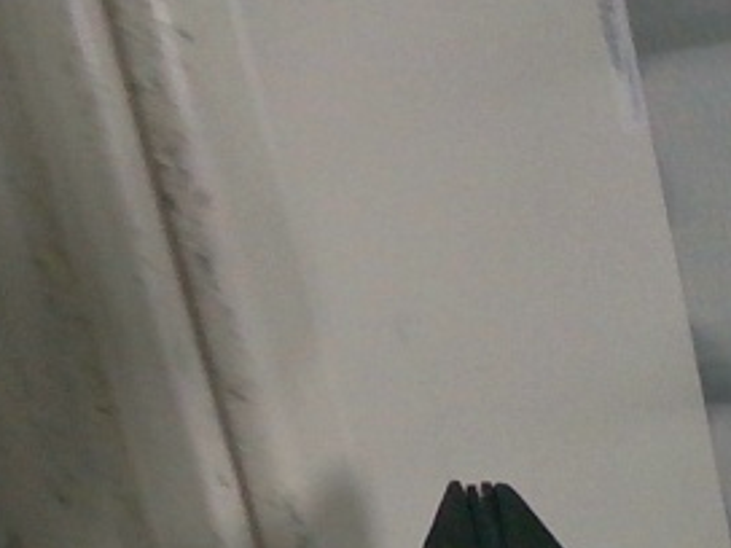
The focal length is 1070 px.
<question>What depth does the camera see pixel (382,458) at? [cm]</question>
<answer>Roughly 13.7 centimeters</answer>
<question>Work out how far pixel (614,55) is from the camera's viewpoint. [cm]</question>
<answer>Roughly 26.2 centimeters</answer>
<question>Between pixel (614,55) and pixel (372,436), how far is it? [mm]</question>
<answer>Roughly 158 millimeters</answer>
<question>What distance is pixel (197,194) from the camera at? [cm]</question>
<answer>Roughly 11.4 centimeters</answer>
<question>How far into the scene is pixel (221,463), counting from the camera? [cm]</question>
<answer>Roughly 12.0 centimeters</answer>
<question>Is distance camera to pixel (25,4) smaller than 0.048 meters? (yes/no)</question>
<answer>No</answer>
